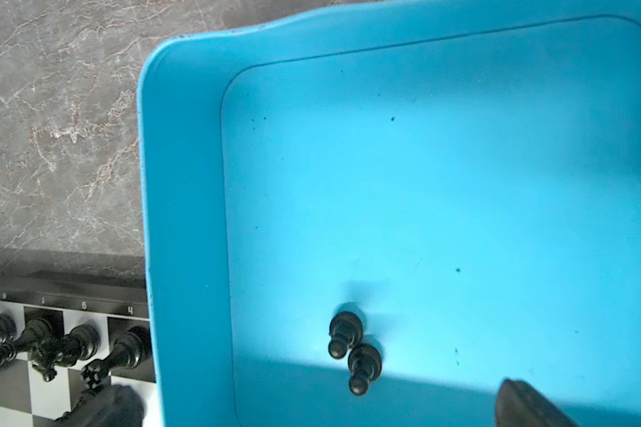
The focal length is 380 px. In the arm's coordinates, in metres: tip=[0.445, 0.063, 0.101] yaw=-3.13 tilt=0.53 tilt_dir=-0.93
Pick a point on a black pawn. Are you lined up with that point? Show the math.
Black pawn: at (345, 329)
Where the gripper would land: (372, 293)
Gap right in the picture ~ -0.010 m
Gap up in the picture ~ -0.014 m
Picture right, in the arm's axes = (cos(yaw), sin(yaw)) = (cos(-3.13), sin(-3.13)) = (-1.000, -0.012)
Picture up, in the arm's axes = (-sin(yaw), cos(yaw)) = (0.012, -1.000)
Move = gap right * picture right + gap up * picture up = -0.010 * (-1.000, -0.012) + (-0.014) * (0.012, -1.000) = (0.010, 0.014) m
Goal = tip + move = (0.445, 0.063) + (0.010, 0.014) = (0.455, 0.077) m
Distance to move = sqrt(0.010**2 + 0.014**2) = 0.017 m
Lined up (within 0.02 m)? 0.017 < 0.02, so yes
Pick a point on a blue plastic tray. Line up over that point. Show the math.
Blue plastic tray: at (510, 164)
Where the gripper would land: (372, 293)
Gap right in the picture ~ 0.057 m
Gap up in the picture ~ 0.054 m
Picture right, in the arm's axes = (cos(yaw), sin(yaw)) = (cos(-3.13), sin(-3.13)) = (-1.000, -0.012)
Picture up, in the arm's axes = (-sin(yaw), cos(yaw)) = (0.012, -1.000)
Move = gap right * picture right + gap up * picture up = 0.057 * (-1.000, -0.012) + 0.054 * (0.012, -1.000) = (-0.056, -0.055) m
Goal = tip + move = (0.445, 0.063) + (-0.056, -0.055) = (0.389, 0.008) m
Distance to move = sqrt((-0.056)**2 + (-0.055)**2) = 0.078 m
Lined up before the move (within 0.02 m)? 0.078 >= 0.02, so no
